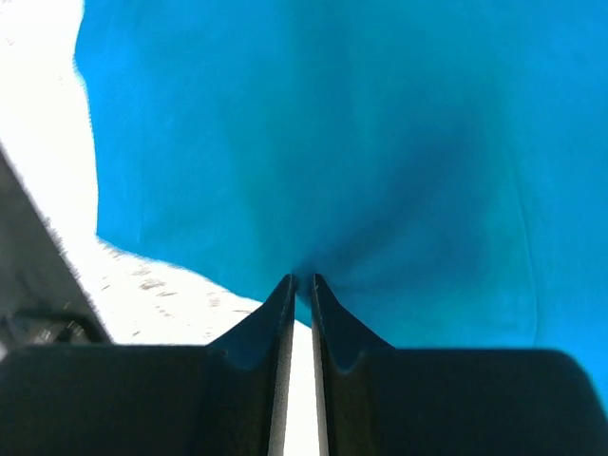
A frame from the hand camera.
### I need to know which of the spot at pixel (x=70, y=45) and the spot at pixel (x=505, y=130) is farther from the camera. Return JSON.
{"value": "spot at pixel (x=70, y=45)"}

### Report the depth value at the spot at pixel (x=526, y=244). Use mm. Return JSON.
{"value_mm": 125}

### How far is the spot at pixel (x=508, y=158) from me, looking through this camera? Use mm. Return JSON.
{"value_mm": 117}

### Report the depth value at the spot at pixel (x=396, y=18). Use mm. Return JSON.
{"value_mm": 109}

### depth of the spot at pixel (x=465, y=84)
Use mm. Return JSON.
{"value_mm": 113}

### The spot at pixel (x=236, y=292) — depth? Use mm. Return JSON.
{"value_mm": 173}

